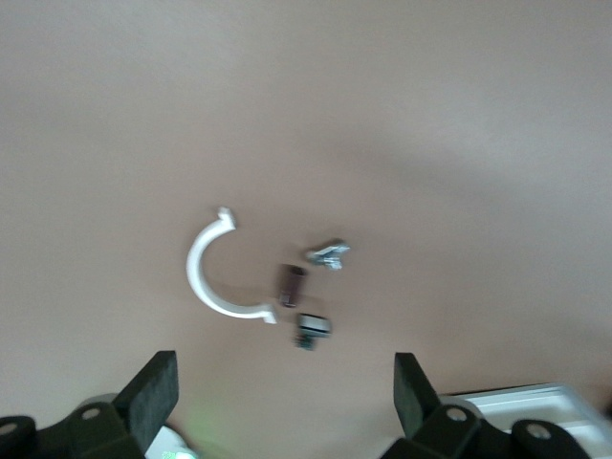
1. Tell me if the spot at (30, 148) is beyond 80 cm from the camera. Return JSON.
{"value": false}
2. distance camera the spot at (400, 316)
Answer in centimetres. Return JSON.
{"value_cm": 63.6}
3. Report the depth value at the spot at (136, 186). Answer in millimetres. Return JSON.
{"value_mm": 517}
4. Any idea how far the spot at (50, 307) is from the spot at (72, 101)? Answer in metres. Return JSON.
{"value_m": 0.322}
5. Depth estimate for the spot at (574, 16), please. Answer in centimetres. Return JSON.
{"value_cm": 47.7}
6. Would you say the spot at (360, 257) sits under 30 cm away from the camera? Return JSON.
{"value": false}
